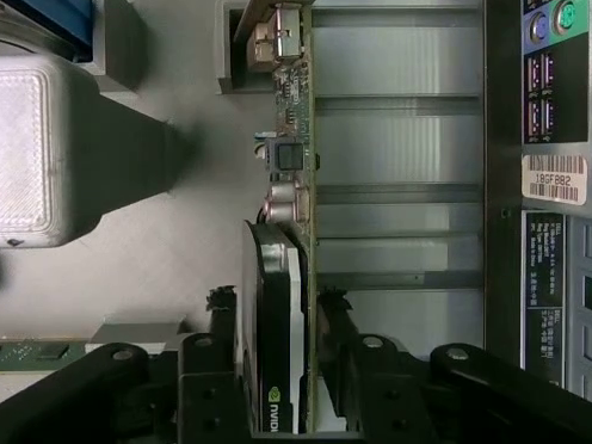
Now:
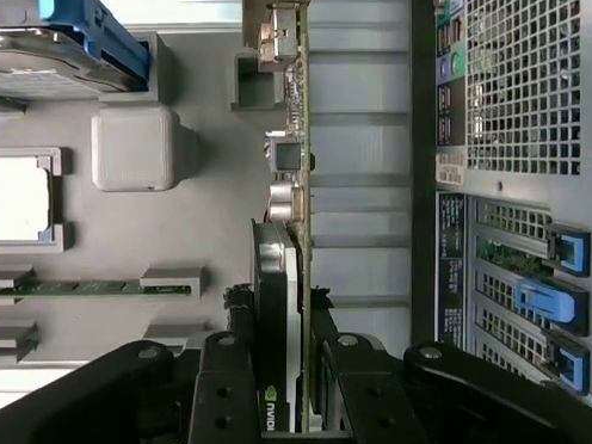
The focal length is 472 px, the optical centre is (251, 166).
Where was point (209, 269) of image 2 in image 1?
[191, 323]
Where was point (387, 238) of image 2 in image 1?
[446, 274]
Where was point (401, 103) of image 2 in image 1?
[469, 81]
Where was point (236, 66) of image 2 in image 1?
[227, 22]
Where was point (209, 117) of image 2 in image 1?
[190, 104]
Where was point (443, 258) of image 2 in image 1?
[532, 307]
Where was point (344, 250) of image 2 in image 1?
[383, 292]
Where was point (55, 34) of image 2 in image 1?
out of view
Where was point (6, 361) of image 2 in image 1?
out of view
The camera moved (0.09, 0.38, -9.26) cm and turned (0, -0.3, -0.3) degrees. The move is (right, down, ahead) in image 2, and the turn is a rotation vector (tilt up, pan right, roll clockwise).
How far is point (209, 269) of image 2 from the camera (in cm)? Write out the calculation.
Match in image 1: (191, 323)
Lens distortion: small
Without the rotation = (191, 323) rotated by (0, 0.3, 0.3) degrees = (193, 323)
Shift in y = 323 − 269 = 54 px
Pixels from centre = 323 − 166 = 157 px
Depth = (focal length × move down − pixels from centre × move ahead) ÷ shift = (472 × 0.38 − 157 × (-9.26)) ÷ 54 = (179.36 − (-1453.82)) ÷ 54 = 1633.18 ÷ 54 = 30.2 cm
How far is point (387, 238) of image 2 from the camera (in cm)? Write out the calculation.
Match in image 1: (446, 274)
Lens distortion: small
Without the rotation = (446, 274) rotated by (0, 0.3, 0.3) degrees = (448, 275)
Shift in x = 448 − 387 = 61 px
Pixels from centre = 448 − 251 = 197 px
Depth = (focal length × move right − pixels from centre × move ahead) ÷ shift = (472 × 0.09 − 197 × (-9.26)) ÷ 61 = (42.48 − (-1824.22)) ÷ 61 = 1866.7 ÷ 61 = 30.6 cm
